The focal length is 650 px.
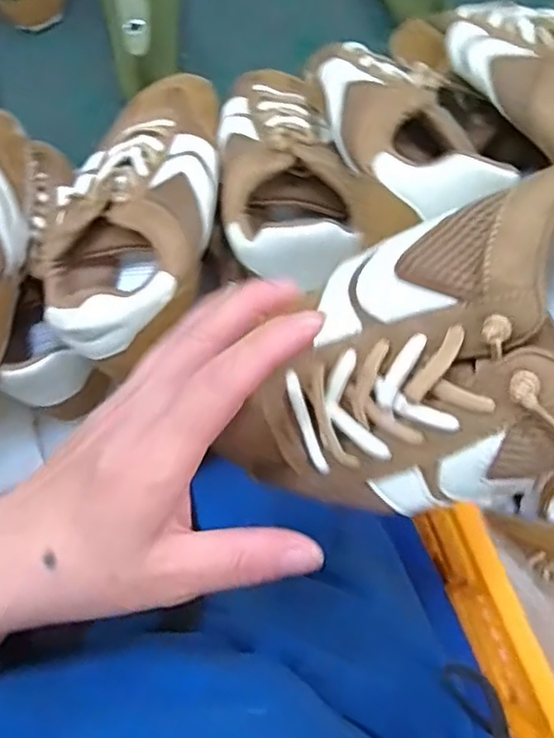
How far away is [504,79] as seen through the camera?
362 mm

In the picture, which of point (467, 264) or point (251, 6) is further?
point (251, 6)

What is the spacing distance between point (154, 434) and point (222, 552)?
46 millimetres

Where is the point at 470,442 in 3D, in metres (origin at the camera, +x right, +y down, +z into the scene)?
(0.069, 0.025, 0.246)

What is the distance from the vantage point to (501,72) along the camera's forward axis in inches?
14.37

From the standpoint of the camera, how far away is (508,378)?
9.24 inches

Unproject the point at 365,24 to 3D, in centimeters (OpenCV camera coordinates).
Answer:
(9.2, -36.5, 65.5)

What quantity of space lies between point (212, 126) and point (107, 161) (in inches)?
3.06

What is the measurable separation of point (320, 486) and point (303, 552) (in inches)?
1.88

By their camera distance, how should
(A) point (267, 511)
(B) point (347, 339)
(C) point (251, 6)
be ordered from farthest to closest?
(C) point (251, 6), (A) point (267, 511), (B) point (347, 339)

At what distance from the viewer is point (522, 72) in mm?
358

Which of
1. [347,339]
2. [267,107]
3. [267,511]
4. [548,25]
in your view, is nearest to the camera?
[347,339]

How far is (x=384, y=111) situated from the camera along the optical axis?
14.62 inches

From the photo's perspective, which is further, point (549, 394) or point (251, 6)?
point (251, 6)

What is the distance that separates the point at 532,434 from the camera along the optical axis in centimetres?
24.1

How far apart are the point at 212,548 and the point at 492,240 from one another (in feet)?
0.481

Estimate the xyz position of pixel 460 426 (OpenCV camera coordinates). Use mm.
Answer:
(65, 19, 245)

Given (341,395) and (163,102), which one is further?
(163,102)

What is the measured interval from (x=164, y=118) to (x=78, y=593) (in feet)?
1.091

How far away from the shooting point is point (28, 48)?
2.116ft

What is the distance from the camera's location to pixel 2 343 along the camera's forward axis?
40.0cm

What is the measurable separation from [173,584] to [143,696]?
6.9 cm

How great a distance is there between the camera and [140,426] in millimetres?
229
